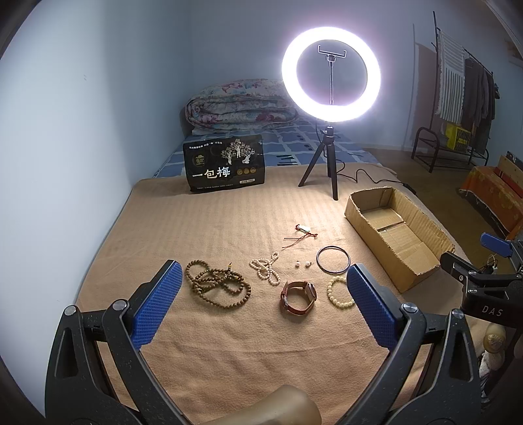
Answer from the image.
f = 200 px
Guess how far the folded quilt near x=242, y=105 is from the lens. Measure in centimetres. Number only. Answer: 111.1
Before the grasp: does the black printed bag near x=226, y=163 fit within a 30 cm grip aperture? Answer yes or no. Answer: yes
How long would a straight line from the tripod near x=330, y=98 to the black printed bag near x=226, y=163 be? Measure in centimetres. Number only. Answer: 34.4
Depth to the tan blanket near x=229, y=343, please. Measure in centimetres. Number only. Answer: 25.0
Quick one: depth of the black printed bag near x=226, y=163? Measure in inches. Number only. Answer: 22.5
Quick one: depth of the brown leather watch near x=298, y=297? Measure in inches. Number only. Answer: 12.3
